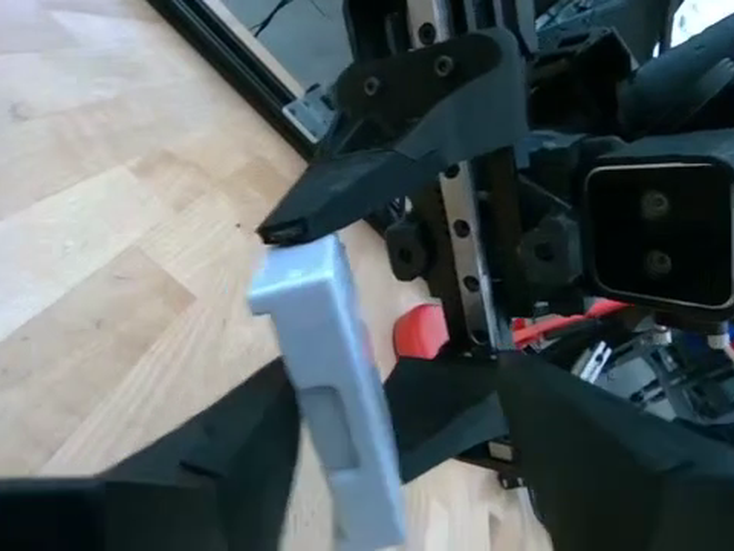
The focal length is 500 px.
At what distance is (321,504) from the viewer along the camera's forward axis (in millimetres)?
274

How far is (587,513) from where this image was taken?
7.4cm

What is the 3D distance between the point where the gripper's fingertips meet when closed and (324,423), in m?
0.02

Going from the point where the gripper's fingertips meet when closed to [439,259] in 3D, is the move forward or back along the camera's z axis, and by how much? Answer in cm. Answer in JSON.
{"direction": "forward", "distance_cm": 6.6}

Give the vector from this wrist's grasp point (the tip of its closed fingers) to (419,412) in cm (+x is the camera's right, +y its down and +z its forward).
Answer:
(0.8, 2.0, 3.8)

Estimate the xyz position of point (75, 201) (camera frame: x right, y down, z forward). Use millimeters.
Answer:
(-164, -42, 274)

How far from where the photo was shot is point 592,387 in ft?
0.28

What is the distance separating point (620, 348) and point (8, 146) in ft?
2.05

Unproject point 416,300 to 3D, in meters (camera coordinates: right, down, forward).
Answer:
(0.052, 0.027, 0.529)

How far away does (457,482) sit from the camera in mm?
384

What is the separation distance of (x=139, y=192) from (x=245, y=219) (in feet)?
0.29

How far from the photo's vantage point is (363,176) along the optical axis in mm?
112

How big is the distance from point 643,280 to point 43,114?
331 mm

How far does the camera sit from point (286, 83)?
0.61 m

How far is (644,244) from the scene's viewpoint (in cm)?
15.1

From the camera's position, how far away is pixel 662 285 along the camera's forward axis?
150 millimetres

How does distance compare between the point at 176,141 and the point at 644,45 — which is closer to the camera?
the point at 644,45

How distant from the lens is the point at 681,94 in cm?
18.2

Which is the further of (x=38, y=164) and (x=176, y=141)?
(x=176, y=141)

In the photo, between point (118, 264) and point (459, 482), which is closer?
point (118, 264)

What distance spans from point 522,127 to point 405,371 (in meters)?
0.09

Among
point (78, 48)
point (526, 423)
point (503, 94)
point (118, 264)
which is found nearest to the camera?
point (526, 423)

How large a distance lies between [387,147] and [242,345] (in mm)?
213

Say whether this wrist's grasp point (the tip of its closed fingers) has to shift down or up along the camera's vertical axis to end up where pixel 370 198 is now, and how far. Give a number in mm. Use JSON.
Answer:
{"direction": "up", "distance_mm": 38}

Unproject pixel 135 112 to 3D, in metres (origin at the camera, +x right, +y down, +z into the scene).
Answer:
(-0.173, -0.122, 0.365)

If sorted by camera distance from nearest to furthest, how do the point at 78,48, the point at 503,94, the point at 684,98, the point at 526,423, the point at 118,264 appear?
1. the point at 526,423
2. the point at 503,94
3. the point at 684,98
4. the point at 118,264
5. the point at 78,48

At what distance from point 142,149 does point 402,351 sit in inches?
10.20
